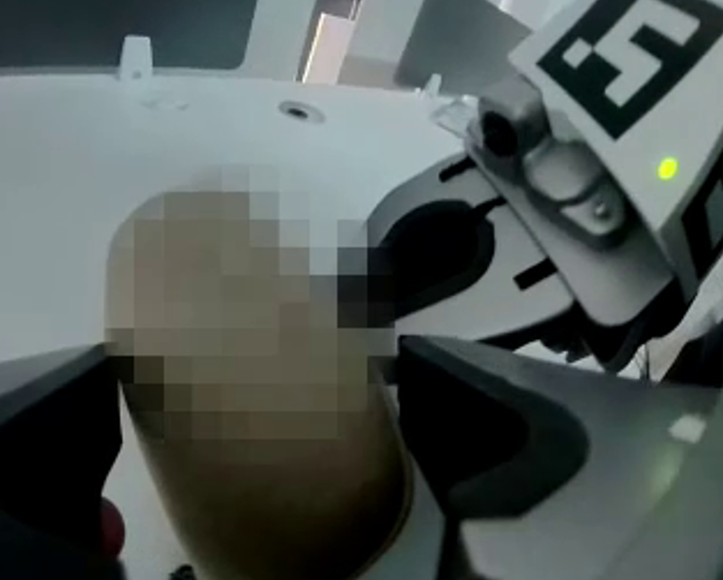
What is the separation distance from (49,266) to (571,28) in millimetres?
281

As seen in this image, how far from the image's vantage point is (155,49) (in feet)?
0.993

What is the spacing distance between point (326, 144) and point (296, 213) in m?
0.160

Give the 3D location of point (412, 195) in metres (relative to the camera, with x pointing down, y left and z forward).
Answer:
(-0.044, -0.025, 0.165)

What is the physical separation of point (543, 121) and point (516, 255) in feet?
0.160

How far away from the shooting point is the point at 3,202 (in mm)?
152

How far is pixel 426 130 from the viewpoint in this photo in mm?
548

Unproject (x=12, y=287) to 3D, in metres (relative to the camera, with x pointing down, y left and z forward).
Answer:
(0.013, 0.184, 0.134)

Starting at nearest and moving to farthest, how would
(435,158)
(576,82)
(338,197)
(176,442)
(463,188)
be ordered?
(176,442), (576,82), (463,188), (338,197), (435,158)

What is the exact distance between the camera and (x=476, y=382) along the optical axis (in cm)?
7.6

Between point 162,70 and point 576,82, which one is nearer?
point 576,82

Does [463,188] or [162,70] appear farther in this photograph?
[162,70]

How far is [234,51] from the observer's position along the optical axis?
1.230ft

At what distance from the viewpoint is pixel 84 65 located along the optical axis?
26.0 cm

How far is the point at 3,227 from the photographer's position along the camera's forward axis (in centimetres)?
14.5

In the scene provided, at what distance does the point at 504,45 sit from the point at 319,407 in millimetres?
1026

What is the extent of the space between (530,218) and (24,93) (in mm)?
442

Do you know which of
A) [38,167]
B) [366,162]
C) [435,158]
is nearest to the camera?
[38,167]

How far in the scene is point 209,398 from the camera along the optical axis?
0.077 meters

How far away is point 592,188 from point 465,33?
76.6 cm

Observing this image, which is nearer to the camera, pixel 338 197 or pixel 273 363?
pixel 273 363

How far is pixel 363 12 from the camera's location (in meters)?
0.723

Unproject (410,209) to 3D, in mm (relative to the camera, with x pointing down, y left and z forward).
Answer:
(-36, -23, 162)
